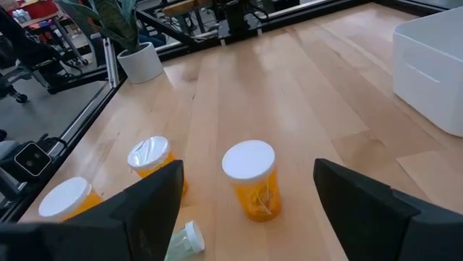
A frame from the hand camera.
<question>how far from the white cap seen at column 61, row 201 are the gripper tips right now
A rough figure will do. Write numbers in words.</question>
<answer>Two hundred four millimetres</answer>
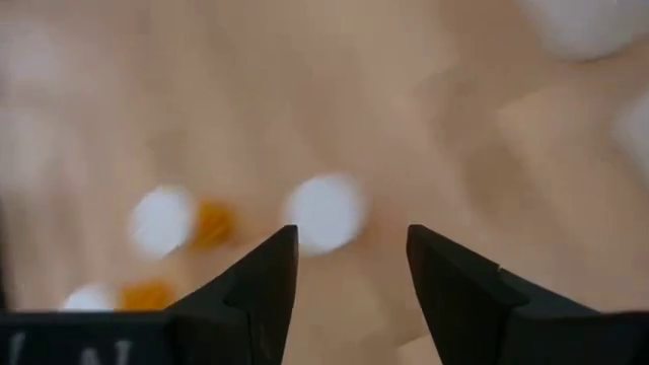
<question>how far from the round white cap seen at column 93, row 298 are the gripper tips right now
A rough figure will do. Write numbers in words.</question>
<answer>Two hundred sixteen millimetres</answer>
